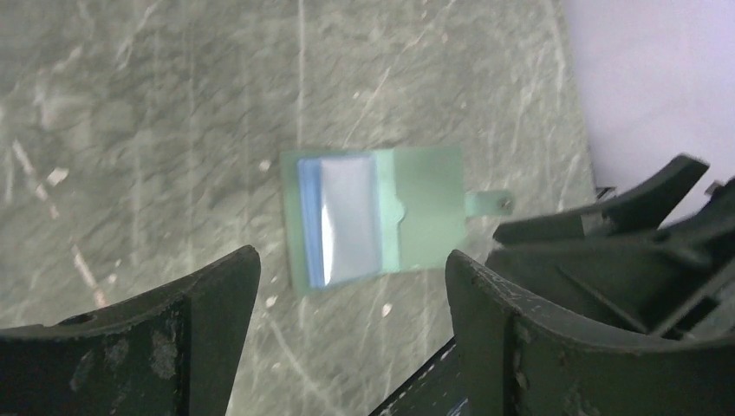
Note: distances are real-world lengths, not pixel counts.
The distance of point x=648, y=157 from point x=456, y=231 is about 0.391 m.
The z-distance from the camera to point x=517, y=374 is 0.076 m.
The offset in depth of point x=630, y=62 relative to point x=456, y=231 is 0.142 m.
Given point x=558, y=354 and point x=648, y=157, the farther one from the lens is point x=648, y=157.
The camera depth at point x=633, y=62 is 0.517 m.
